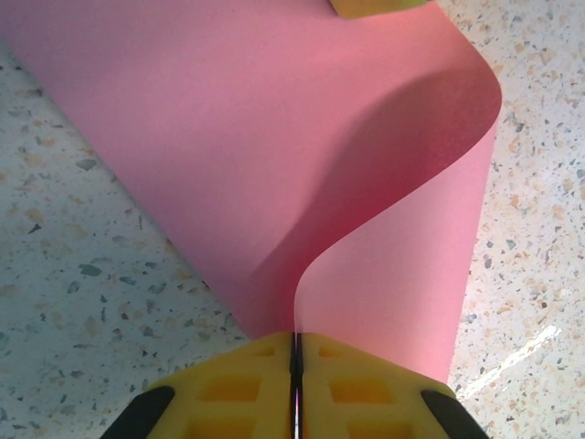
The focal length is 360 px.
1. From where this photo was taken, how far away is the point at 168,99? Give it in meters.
about 0.09 meters
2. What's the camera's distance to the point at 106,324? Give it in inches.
about 4 inches
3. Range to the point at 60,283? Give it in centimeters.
about 9 centimeters
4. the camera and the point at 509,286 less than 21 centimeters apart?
yes
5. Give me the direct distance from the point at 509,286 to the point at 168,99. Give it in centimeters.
about 12 centimeters
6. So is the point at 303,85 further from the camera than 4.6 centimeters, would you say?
yes
